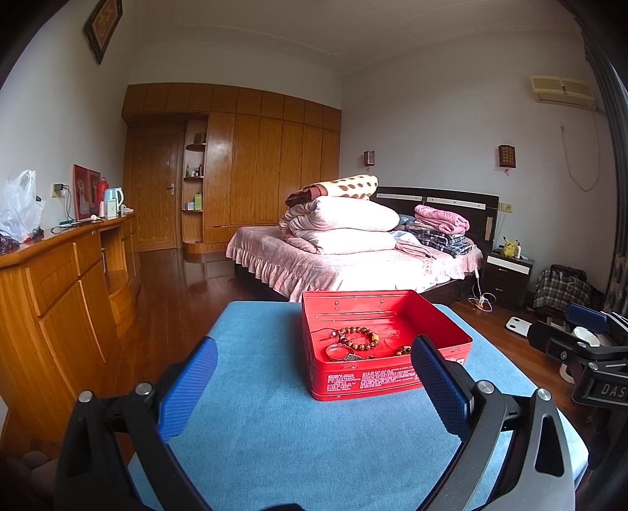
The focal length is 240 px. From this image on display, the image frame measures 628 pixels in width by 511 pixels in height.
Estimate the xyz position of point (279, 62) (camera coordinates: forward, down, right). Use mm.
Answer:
(2860, -3357, -562)

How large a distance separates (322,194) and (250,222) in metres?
2.427

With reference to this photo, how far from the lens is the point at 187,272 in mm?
2435

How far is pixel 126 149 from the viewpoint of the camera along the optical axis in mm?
2515

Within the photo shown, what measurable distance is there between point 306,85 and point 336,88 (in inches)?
25.54

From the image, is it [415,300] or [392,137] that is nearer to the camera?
[415,300]

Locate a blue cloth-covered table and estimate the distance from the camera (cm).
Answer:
(283,425), 23.7 cm

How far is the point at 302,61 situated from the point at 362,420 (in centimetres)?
467.2

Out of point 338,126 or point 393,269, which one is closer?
point 393,269

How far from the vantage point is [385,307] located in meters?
0.503

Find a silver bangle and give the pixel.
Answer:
(336, 351)

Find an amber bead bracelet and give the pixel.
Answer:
[403, 350]

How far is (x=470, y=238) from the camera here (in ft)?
7.228

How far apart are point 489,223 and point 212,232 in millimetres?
3459

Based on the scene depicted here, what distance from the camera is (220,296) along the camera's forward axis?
6.265 feet

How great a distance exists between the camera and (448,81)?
199.0 cm

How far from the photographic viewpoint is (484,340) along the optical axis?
40.7 centimetres

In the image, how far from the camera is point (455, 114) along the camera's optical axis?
82.29 inches

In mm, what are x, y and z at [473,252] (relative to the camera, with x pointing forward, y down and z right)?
(1890, -147, 1478)

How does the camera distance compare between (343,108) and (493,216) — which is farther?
(343,108)

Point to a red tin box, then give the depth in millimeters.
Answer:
(373, 383), 279 millimeters

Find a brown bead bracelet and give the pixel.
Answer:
(359, 339)
